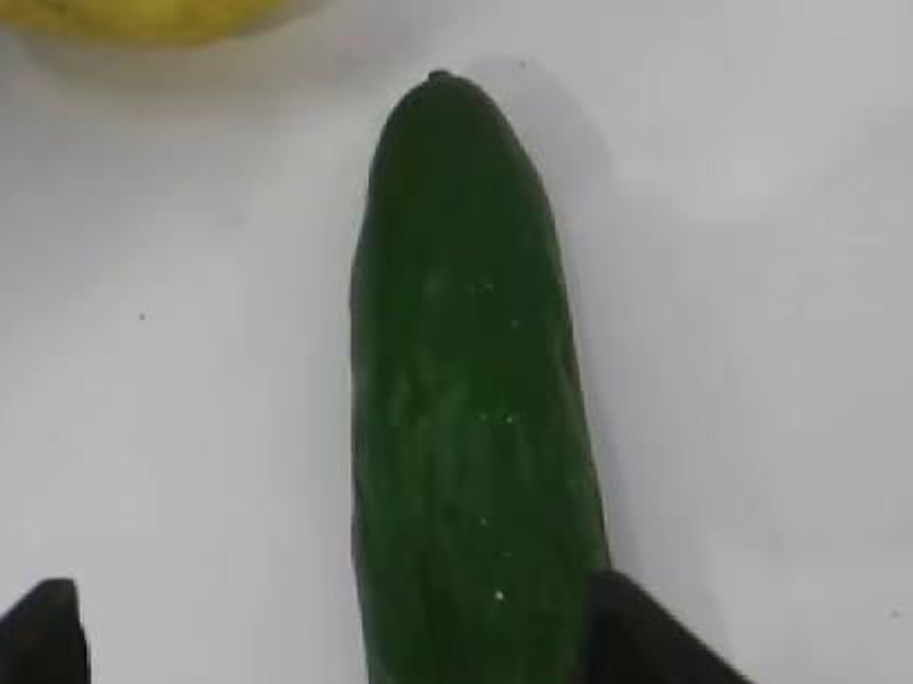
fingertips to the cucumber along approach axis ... 40 millimeters
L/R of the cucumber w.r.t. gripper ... Right
